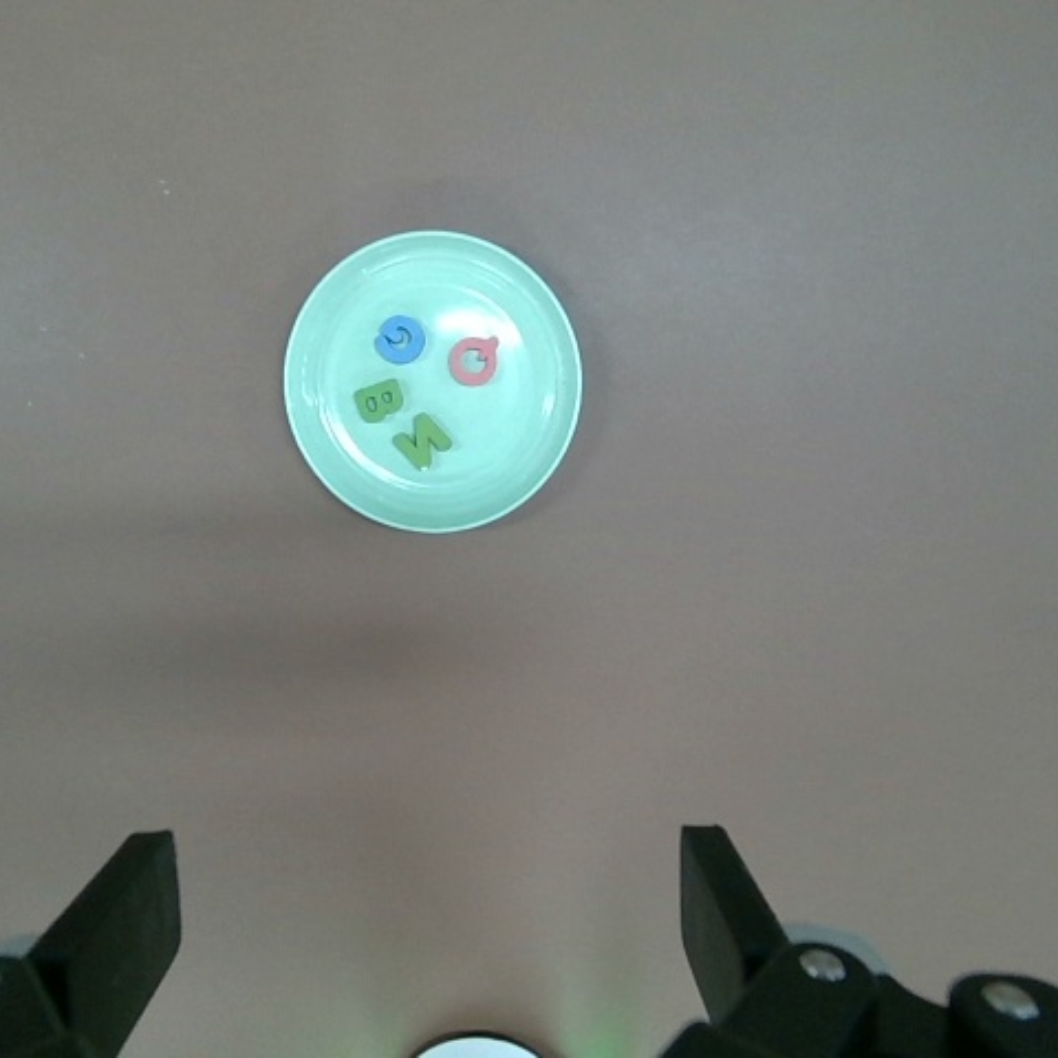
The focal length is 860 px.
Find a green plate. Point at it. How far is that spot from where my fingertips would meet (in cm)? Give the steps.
Where the fingertips would meet: pixel (429, 843), depth ~ 16.4 cm
Green plate: pixel (433, 373), depth ~ 58.8 cm
Forward = object depth - fingertip depth = 58.8 - 16.4 = 42.4 cm
Right of the fingertips ~ -2.5 cm
Down from the fingertips ~ -16.9 cm
Total distance = sqrt(forward**2 + right**2 + down**2) = sqrt(42.4**2 + (-2.5)**2 + (-16.9)**2) = 45.7 cm
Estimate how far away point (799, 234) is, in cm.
56.8
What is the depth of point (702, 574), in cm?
61.3
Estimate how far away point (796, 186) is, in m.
0.562
